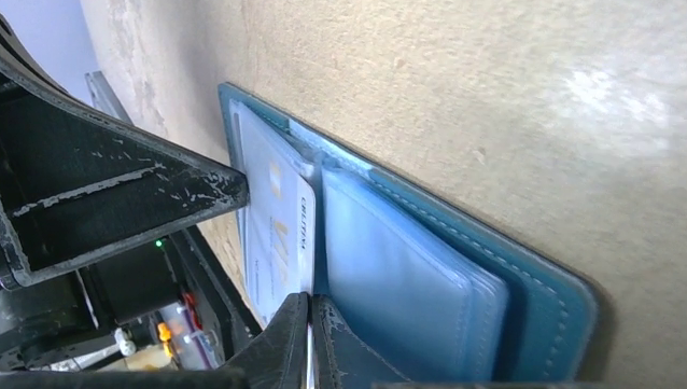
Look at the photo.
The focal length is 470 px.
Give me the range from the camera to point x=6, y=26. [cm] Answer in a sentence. From where the picture was taken, point x=6, y=26 is about 17.9 cm away.
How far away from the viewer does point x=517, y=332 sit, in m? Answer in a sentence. From the viewpoint of this photo, point x=517, y=332 is 0.088 m away.
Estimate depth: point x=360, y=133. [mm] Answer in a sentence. Looking through the camera, point x=360, y=133 is about 119 mm away.
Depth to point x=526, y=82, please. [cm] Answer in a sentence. Point x=526, y=82 appears at a camera distance of 7.6 cm.
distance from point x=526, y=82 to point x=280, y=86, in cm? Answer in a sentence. In the real scene, point x=526, y=82 and point x=280, y=86 are separated by 8.8 cm, point to point.
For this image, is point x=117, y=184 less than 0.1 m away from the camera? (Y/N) N
